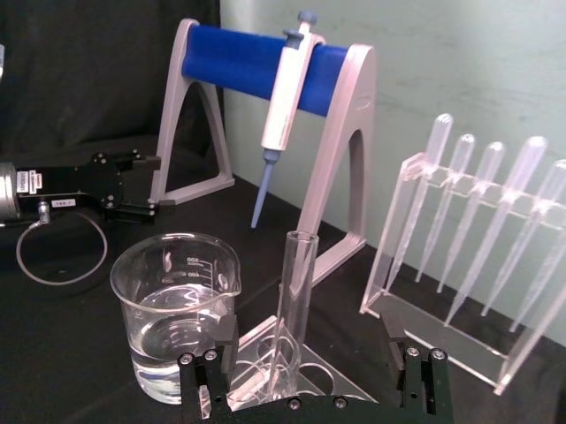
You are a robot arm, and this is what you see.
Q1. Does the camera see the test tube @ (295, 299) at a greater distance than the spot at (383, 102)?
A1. No

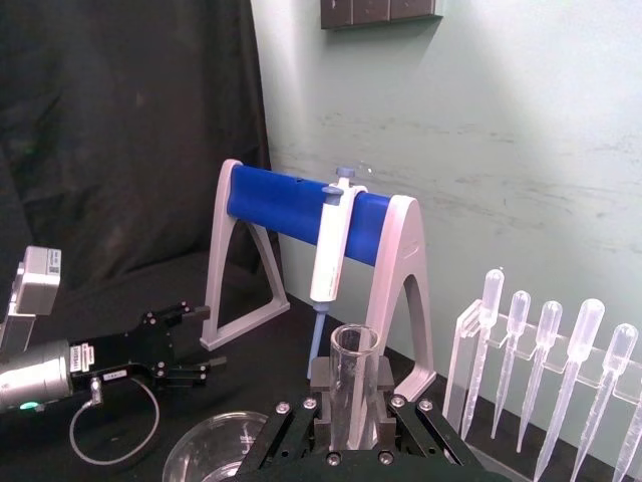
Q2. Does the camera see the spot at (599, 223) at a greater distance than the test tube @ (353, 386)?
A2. Yes

